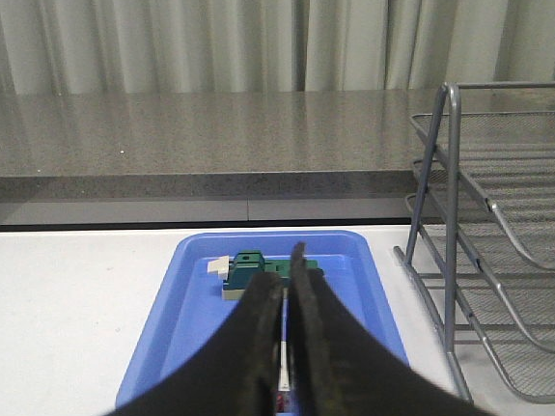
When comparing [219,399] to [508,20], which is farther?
[508,20]

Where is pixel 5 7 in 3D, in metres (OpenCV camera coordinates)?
(-0.685, -0.506, 1.195)

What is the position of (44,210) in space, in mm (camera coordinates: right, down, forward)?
(-372, 4, 770)

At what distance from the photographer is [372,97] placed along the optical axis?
1173 millimetres

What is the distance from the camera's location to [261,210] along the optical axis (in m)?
0.763

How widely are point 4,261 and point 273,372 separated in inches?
28.85

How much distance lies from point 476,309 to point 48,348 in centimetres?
48.1

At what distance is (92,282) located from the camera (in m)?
0.644

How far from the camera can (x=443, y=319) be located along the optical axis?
0.532 meters

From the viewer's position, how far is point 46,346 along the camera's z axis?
1.760 ft

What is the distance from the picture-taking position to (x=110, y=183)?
74.1 cm

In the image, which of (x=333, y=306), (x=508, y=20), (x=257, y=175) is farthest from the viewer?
(x=508, y=20)

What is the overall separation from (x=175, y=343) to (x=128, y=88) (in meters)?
0.917

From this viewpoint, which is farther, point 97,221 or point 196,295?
point 97,221

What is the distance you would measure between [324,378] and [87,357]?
510 mm

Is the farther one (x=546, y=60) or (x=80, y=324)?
(x=546, y=60)

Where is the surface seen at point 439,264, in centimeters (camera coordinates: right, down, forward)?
(17.6, 6.2, 51.6)

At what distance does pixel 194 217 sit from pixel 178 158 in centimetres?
10.7

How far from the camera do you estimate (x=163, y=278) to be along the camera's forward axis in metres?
0.648

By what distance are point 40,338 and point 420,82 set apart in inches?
41.47

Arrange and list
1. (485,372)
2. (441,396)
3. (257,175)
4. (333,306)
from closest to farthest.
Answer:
(441,396) → (333,306) → (485,372) → (257,175)

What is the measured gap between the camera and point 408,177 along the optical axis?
72.1 cm

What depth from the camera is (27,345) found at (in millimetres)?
539
